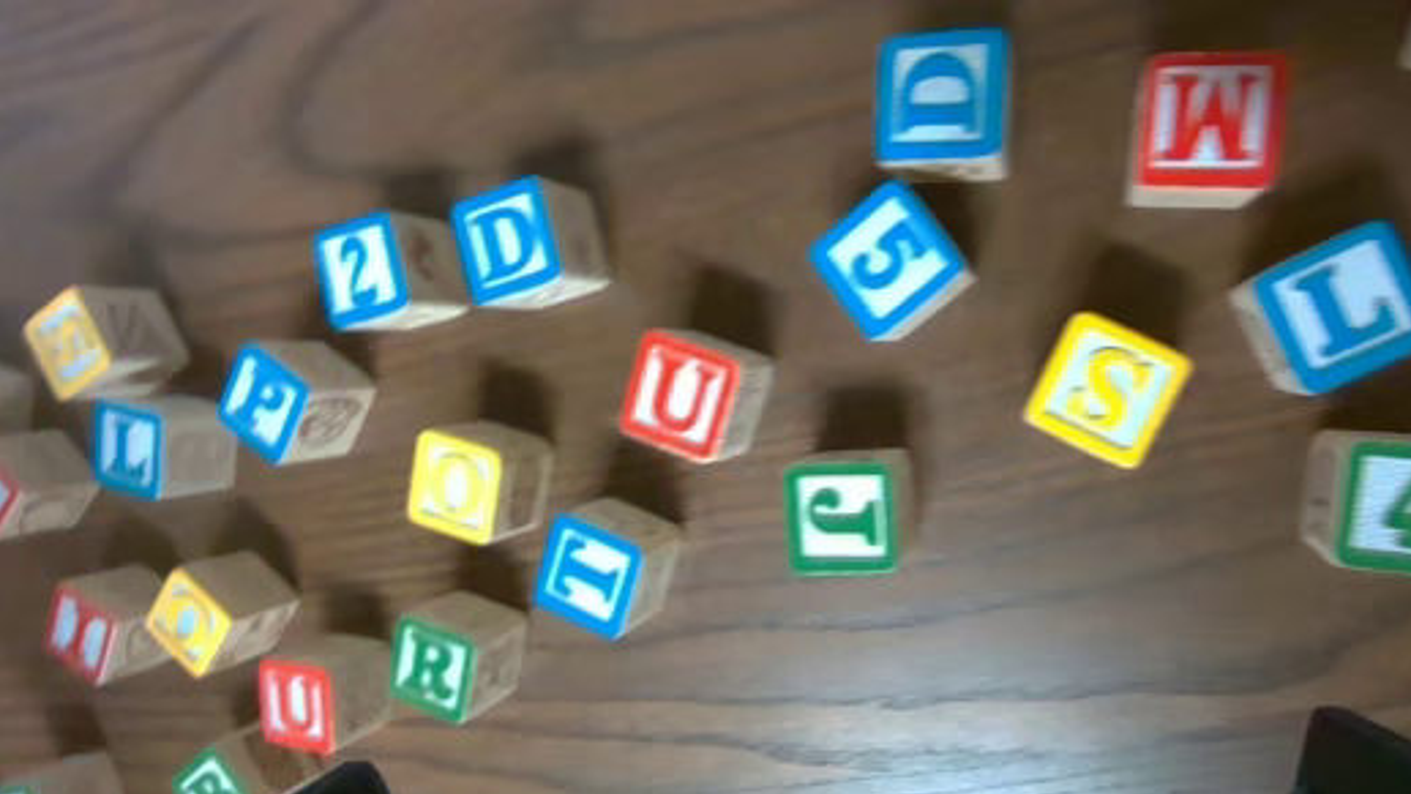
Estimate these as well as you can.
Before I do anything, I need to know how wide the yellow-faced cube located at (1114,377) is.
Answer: 31mm
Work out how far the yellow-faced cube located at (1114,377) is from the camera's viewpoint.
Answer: 214mm
